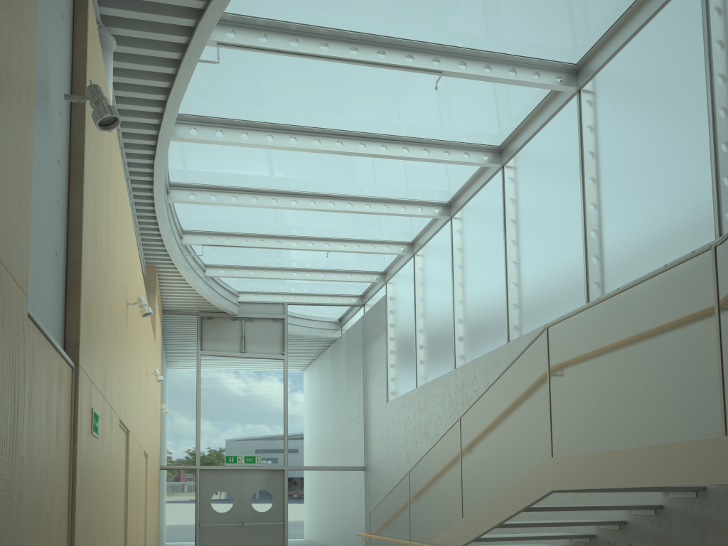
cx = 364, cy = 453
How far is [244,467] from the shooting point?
13.8 m

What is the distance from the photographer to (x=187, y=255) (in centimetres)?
1047

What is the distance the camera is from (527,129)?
7803 millimetres

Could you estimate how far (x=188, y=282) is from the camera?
11.5 meters

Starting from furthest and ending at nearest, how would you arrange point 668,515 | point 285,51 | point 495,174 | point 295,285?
point 295,285, point 495,174, point 285,51, point 668,515

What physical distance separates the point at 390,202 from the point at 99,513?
7696 mm

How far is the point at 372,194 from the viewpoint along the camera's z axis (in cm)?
952

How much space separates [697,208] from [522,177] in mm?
3209

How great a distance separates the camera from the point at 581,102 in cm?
676

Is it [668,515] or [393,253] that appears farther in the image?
[393,253]

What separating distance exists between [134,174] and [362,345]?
313 inches

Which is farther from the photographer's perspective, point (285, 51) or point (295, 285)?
point (295, 285)

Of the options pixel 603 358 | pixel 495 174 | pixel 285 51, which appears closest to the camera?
pixel 603 358

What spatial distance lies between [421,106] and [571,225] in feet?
7.67

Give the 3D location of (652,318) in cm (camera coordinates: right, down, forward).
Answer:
(170, -80, 356)

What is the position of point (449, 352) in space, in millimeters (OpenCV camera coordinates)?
(1430, -1694, 10079)

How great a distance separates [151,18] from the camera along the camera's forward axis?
495 cm

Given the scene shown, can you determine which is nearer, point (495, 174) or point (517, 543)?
point (517, 543)

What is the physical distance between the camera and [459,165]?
878cm

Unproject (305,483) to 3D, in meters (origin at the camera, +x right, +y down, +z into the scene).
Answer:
(-1.38, 0.71, 14.20)

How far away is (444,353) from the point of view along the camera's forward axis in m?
10.3

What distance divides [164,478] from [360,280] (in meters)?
6.11

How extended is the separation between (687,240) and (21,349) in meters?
5.40
